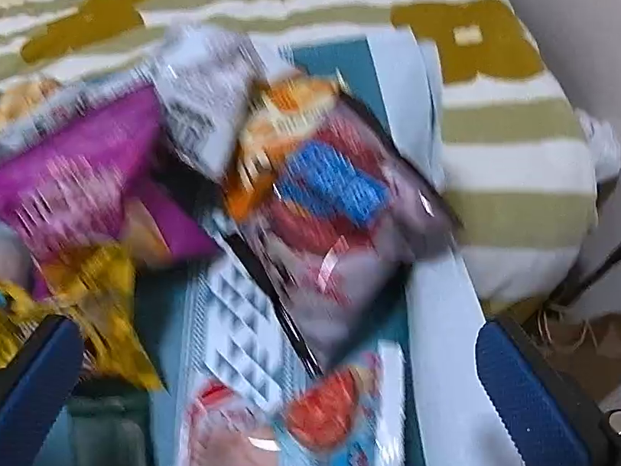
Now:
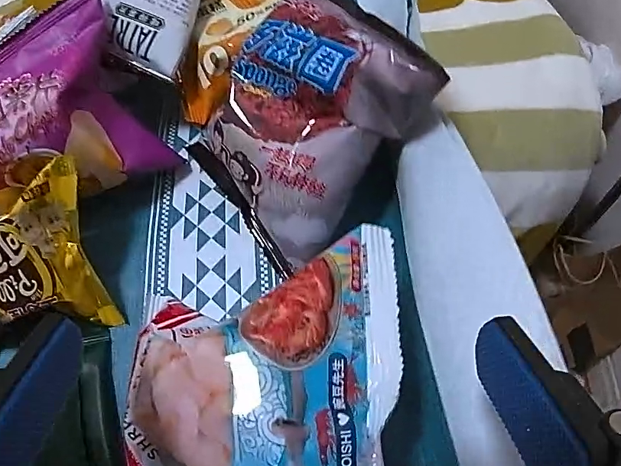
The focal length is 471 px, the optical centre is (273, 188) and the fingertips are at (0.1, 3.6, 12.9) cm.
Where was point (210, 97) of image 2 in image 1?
[251, 198]
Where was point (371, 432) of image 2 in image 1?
out of view
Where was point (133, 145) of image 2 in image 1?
[179, 234]
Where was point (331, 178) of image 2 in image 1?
[356, 294]
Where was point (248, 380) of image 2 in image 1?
[290, 464]
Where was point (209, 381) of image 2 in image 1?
[262, 464]
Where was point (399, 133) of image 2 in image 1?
[415, 256]
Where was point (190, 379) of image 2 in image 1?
[247, 462]
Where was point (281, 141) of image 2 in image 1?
[315, 253]
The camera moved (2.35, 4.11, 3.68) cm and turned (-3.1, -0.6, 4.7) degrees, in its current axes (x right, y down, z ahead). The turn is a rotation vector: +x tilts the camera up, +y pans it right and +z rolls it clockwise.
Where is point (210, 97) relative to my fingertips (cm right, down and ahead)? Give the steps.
Match in image 1: (251, 198)
Lens distortion: small
Corrected for the turn = (251, 198) rotated by (3.1, 0.6, -4.7) degrees = (256, 174)
Disparity in y = 174 - 97 = 77 px
Pixels from centre = 174 - 188 = -14 px
Depth = (focal length × move down - pixels from centre × move ahead) / disparity = (471 × 4.11 - (-14) × 3.68) / 77 = (1935.81 - (-51.52)) / 77 = 1987.33 / 77 = 25.8 cm
Right of the camera = (x - centre x) × depth / focal length = (210 - 273) × 25.8 / 471 = -3.5 cm
Down from the camera = (y - centre y) × depth / focal length = (97 - 188) × 25.8 / 471 = -5.0 cm
From the fingertips = (right, down, depth) - fingertips = (-3.5, -5.0, 25.8) - (0.1, 3.6, 12.9) = (-3.6, -8.6, 12.9) cm
Between the fingers? no
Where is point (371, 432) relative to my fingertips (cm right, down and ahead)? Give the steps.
Match in image 1: out of view, so can't triangulate
Depth by eye ≈ 11.3 cm
Right of the camera ≈ 2.7 cm
Down from the camera ≈ 6.6 cm
From the fingertips = (right, down, depth) - fingertips = (2.7, 6.6, 11.3) - (0.1, 3.6, 12.9) = (2.6, 3.0, -1.6) cm
Between the fingers? no
